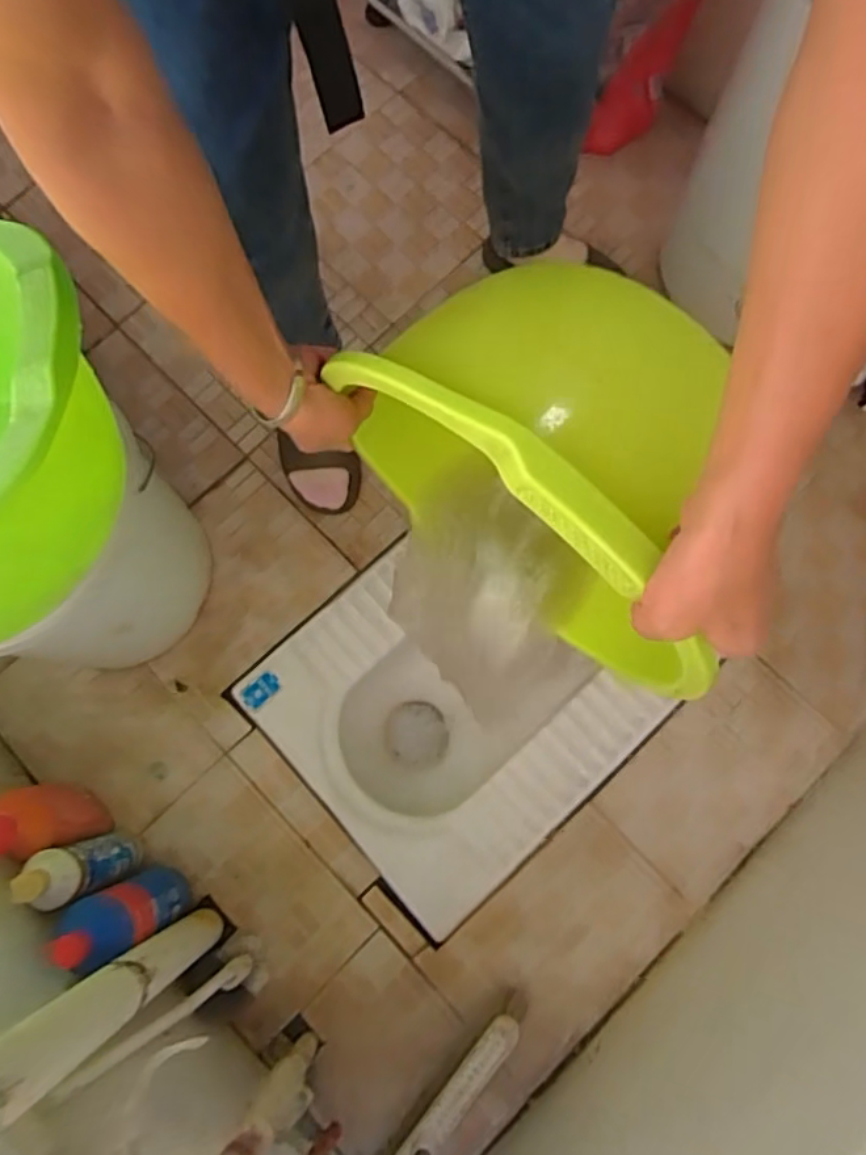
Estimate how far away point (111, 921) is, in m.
0.77
